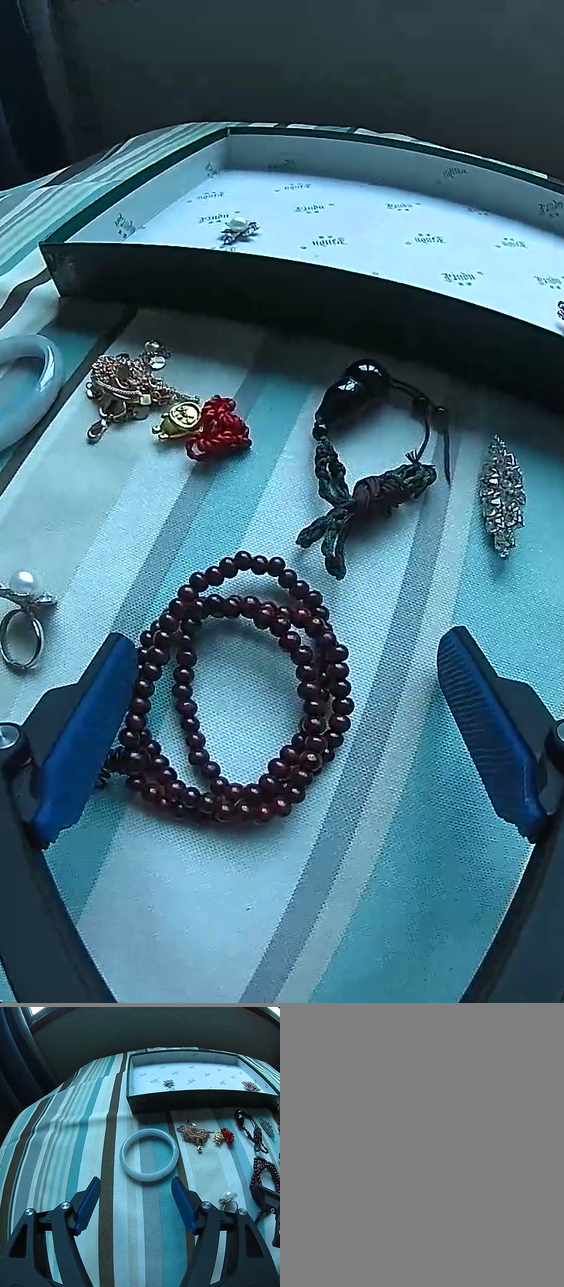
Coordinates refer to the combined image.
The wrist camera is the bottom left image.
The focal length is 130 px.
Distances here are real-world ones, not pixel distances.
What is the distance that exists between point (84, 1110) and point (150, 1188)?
0.193m

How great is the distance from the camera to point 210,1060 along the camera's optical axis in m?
0.280

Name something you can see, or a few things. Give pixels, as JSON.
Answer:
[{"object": "pale bangle", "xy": [149, 1154]}]

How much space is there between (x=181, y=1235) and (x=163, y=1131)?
12.1 centimetres

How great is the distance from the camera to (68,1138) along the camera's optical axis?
198 mm

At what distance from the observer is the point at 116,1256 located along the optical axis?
9.9 cm

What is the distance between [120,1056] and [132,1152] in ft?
1.505

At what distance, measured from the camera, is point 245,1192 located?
110 mm

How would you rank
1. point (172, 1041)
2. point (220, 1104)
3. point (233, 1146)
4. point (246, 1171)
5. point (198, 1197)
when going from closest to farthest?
1. point (198, 1197)
2. point (246, 1171)
3. point (233, 1146)
4. point (220, 1104)
5. point (172, 1041)

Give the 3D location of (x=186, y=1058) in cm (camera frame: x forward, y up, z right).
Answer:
(28.4, 23.9, 12.6)

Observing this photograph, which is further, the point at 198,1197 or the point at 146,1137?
the point at 146,1137

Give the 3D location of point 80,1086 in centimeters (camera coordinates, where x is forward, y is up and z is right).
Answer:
(29.4, 15.8, -15.4)

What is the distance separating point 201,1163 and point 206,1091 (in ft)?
0.331

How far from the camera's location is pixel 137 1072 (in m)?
0.282

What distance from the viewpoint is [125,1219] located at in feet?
0.397

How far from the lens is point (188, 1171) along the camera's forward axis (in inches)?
5.46

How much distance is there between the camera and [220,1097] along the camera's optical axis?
165 mm

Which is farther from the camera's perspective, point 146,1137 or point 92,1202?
point 146,1137
